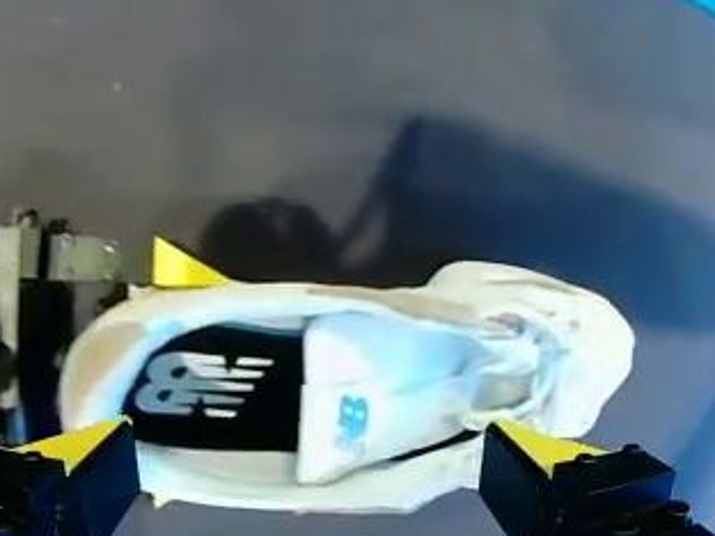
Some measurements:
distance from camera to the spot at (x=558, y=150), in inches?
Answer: 11.7 inches.
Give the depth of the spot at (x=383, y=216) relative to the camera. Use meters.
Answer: 0.263 meters.
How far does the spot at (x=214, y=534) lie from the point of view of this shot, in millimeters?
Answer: 240 millimeters.
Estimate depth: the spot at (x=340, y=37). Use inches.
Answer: 10.0 inches.
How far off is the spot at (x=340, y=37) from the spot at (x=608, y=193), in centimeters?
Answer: 21.3 centimeters.
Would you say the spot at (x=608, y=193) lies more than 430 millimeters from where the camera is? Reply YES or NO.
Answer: NO.
